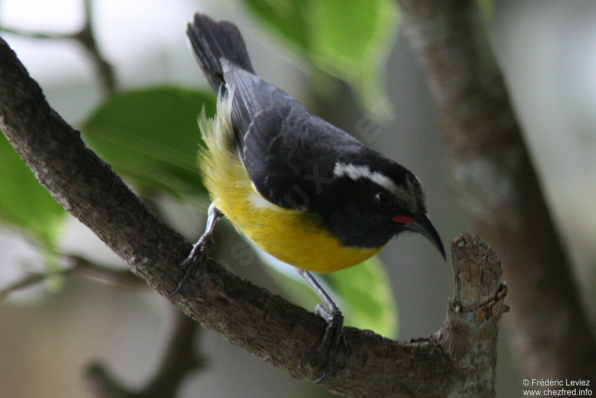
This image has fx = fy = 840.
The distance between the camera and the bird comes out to 23.0 centimetres.
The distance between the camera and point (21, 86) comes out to 17.7 centimetres.
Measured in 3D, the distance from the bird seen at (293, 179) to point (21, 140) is 7.7 centimetres.
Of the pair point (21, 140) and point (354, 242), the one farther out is point (354, 242).
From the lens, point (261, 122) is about 25.2 centimetres away.
